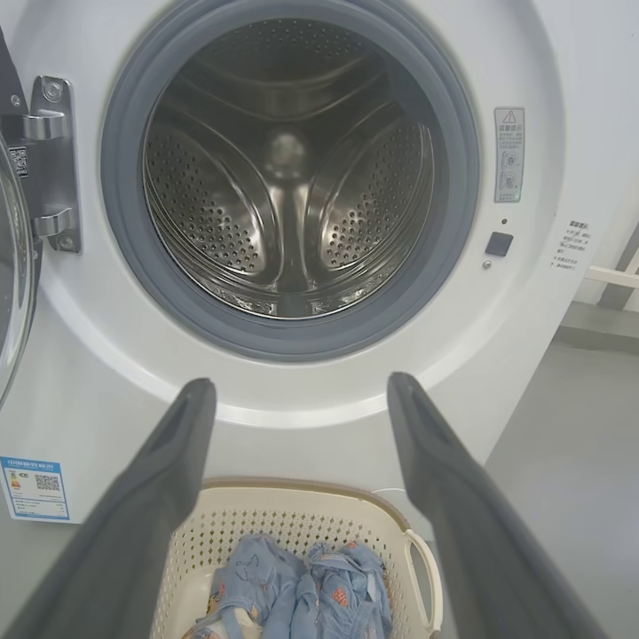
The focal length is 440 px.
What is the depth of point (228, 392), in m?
0.475
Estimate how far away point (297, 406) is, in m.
0.492
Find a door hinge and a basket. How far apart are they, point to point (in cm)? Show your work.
Door hinge: at (35, 131), depth ≈ 30.5 cm
Basket: at (303, 513), depth ≈ 53.3 cm
Offset in the image plane ≈ 42.0 cm
Depth offset = 53.3 - 30.5 = 22.8 cm
Total distance = √(offset in the image plane² + depth offset²) = √(42.0² + 22.8²) = 47.8 cm
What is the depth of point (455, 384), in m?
0.470
